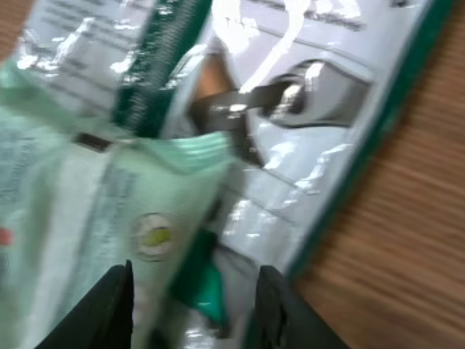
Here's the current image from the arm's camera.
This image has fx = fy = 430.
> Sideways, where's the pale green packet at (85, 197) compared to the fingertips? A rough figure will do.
Left: 3 cm.
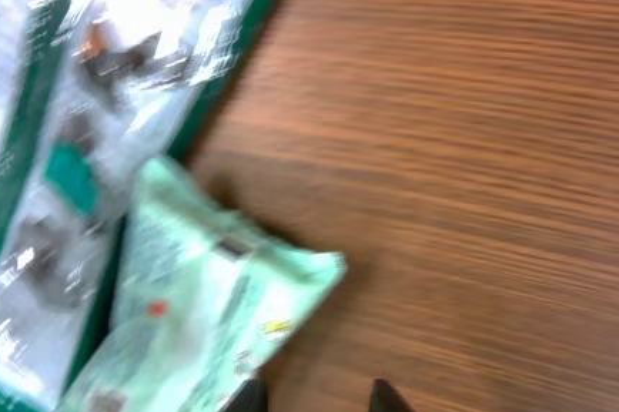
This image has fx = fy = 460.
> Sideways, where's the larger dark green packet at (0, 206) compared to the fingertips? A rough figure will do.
Left: 14 cm.
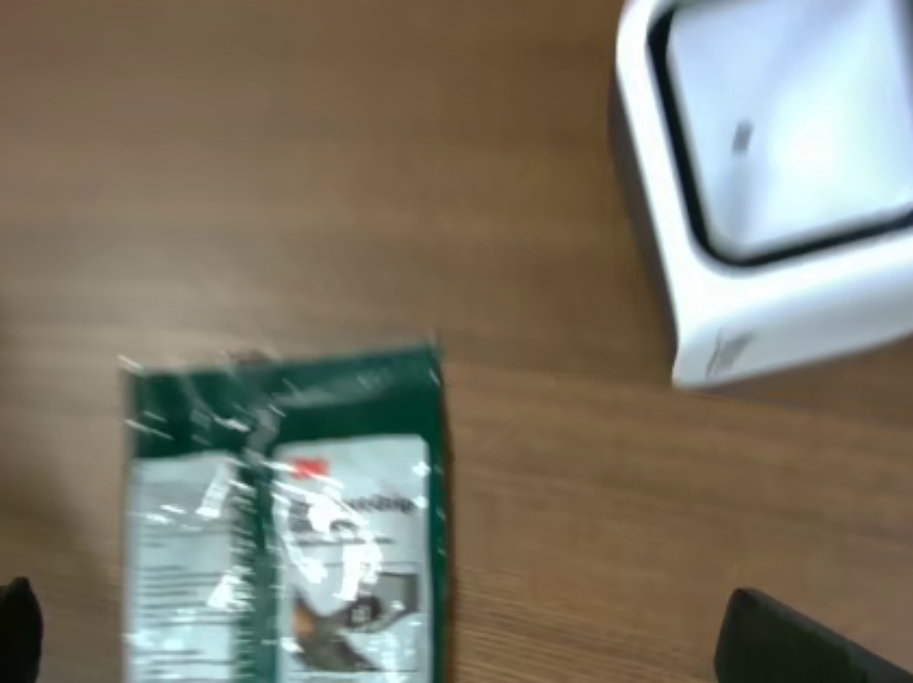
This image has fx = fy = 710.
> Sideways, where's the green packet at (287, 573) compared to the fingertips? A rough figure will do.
Left: 4 cm.
